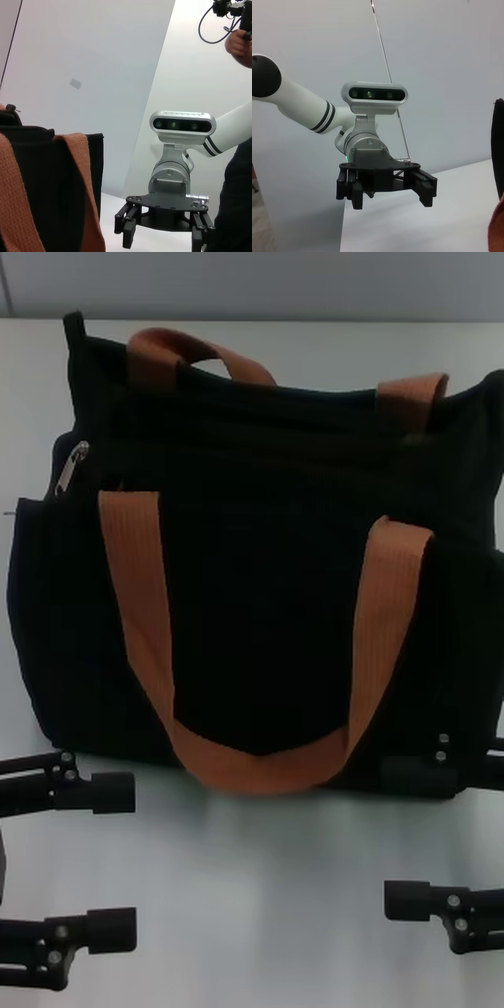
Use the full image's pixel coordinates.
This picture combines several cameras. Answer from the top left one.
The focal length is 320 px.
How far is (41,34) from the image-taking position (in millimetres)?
877

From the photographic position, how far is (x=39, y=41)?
87.9cm

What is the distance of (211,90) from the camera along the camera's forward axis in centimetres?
157.6

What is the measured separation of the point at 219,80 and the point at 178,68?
0.21 m

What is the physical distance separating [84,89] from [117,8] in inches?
9.14

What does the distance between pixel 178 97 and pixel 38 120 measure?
0.85 m

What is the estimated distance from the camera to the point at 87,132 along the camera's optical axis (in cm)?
89.1

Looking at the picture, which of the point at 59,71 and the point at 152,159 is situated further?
the point at 152,159

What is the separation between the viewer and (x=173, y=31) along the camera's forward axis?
1558 millimetres

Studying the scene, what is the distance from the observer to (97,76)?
0.88 meters

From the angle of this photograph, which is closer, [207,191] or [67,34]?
[67,34]

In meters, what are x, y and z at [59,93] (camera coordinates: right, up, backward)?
(-0.185, 0.091, -0.888)

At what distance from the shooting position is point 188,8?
1.55 metres

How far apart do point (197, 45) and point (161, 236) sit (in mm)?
1135

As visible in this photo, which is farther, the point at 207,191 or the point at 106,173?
the point at 207,191

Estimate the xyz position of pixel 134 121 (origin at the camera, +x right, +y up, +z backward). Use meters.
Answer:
(0.024, 0.012, -0.878)

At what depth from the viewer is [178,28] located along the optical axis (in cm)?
155.5
